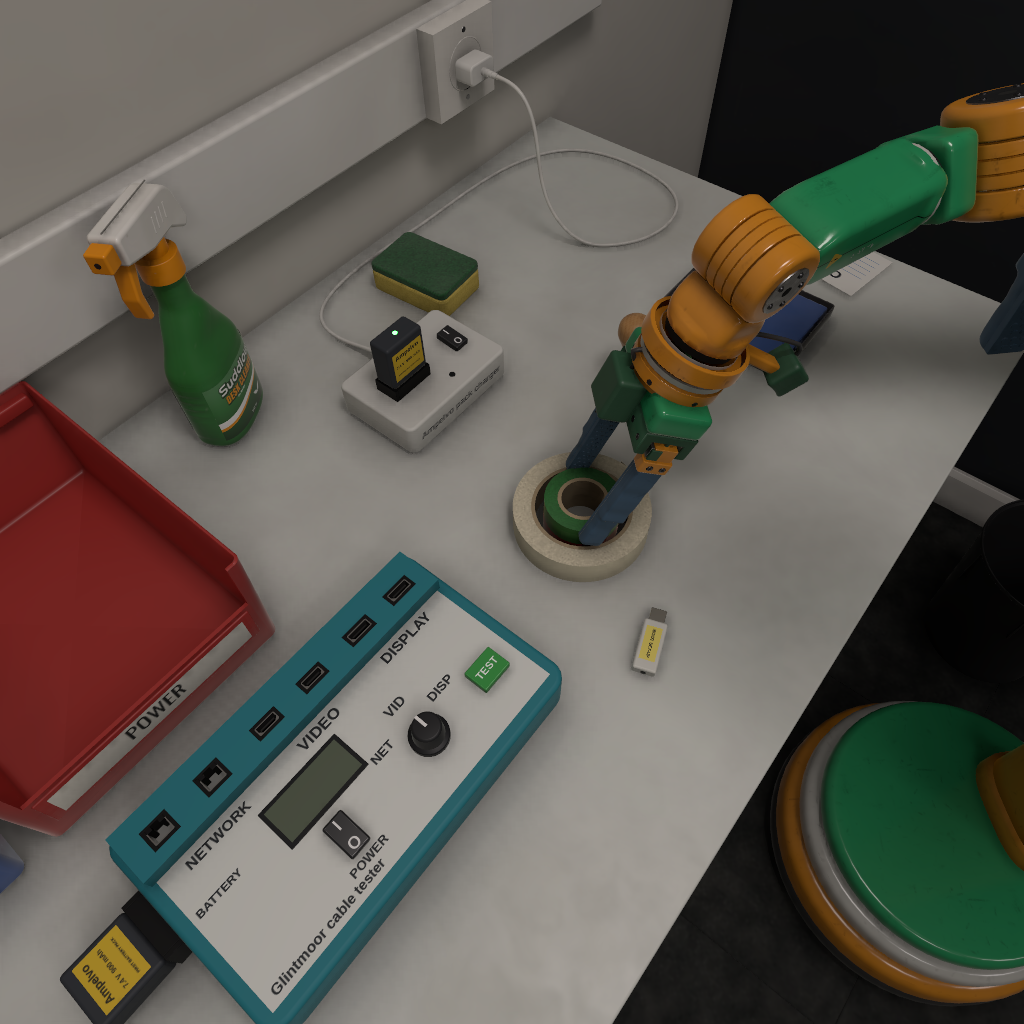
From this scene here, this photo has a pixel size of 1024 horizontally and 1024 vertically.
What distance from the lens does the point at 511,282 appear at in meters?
0.81

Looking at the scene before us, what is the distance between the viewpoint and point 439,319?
2.407ft

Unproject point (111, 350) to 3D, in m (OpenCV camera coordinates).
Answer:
(-0.347, -0.140, 0.669)

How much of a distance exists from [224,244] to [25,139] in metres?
0.17

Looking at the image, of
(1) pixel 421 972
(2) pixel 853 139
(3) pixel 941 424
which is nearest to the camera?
(1) pixel 421 972

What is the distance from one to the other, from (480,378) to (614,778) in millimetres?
364

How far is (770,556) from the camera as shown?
0.62 m

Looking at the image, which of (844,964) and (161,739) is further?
(844,964)

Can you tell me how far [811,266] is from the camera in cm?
42.1

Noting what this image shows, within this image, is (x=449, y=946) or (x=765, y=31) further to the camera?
(x=765, y=31)

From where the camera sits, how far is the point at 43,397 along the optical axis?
585 mm

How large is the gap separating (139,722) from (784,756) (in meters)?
1.12

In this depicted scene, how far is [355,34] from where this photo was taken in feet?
2.29

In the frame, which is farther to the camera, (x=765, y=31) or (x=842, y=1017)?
(x=765, y=31)

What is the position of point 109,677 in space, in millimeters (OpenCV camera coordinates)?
(-298, 122, 571)

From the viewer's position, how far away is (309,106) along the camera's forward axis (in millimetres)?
669

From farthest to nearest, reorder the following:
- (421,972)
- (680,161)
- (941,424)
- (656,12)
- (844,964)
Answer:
1. (680,161)
2. (844,964)
3. (656,12)
4. (941,424)
5. (421,972)

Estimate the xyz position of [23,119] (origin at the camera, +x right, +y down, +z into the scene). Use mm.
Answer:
(-331, -266, 523)

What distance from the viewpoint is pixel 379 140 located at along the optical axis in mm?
753

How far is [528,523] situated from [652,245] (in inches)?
15.84

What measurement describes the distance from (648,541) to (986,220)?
0.32m

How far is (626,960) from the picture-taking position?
46.8cm

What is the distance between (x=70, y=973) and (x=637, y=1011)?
93.3cm
